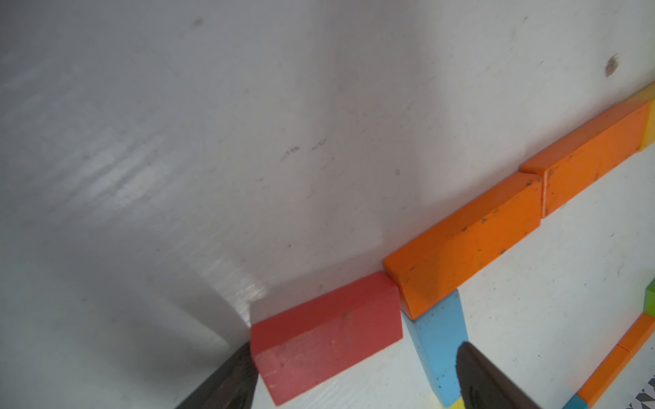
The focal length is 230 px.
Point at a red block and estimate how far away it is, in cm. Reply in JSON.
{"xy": [317, 338], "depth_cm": 9.0}
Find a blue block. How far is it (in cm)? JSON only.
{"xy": [437, 331], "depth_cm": 12.0}
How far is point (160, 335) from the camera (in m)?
0.079
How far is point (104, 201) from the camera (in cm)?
6.2
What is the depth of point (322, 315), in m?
0.092
